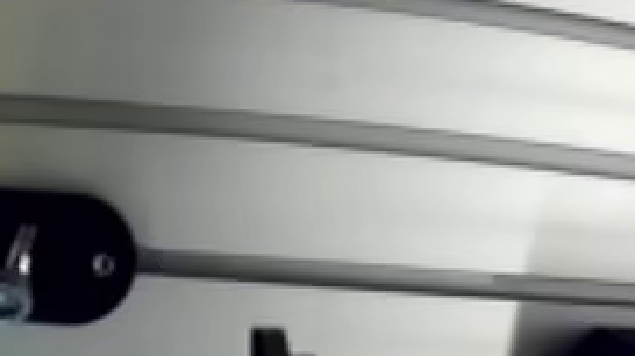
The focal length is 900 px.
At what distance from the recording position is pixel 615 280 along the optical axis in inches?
13.34

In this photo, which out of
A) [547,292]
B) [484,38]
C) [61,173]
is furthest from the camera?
[547,292]

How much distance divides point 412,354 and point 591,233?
0.08 m

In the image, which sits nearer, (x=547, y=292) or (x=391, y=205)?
(x=391, y=205)

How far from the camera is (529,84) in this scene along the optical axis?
1.065 feet

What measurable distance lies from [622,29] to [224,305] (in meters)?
0.19

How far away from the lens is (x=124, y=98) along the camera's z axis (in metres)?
0.30

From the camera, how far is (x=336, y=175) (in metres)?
0.32

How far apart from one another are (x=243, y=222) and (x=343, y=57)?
2.67 inches

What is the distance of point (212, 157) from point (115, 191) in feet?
0.12

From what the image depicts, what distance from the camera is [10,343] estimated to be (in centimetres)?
30.3

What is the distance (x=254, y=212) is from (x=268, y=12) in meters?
0.07

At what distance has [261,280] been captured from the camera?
0.32 m

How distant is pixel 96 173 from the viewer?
302 millimetres

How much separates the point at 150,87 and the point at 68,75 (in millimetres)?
28

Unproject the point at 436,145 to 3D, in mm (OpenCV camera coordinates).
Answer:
(44, -12, 327)

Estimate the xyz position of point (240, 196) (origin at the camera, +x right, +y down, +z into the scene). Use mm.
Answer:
(-27, 7, 311)

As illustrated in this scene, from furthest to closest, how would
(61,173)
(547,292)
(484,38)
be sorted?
1. (547,292)
2. (484,38)
3. (61,173)

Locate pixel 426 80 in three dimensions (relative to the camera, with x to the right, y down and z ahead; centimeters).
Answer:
(3.9, -3.5, 31.8)

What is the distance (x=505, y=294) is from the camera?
339mm

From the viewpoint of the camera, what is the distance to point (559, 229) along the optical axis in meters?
0.33

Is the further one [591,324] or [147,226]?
[591,324]

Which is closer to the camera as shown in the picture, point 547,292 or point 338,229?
point 338,229
